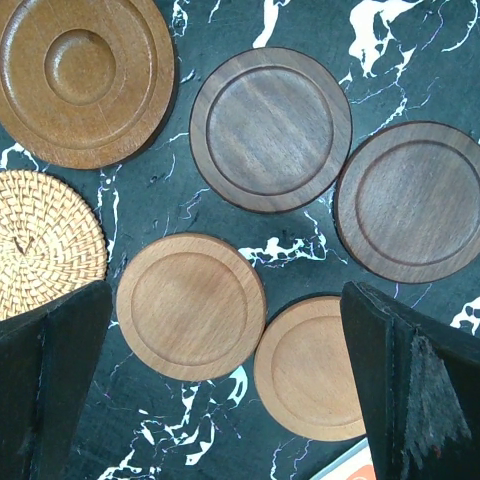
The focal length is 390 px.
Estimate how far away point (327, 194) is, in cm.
22.4
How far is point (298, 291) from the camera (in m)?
0.234
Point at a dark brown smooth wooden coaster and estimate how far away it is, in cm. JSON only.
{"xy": [271, 125], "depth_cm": 21.6}
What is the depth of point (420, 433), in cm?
8.6
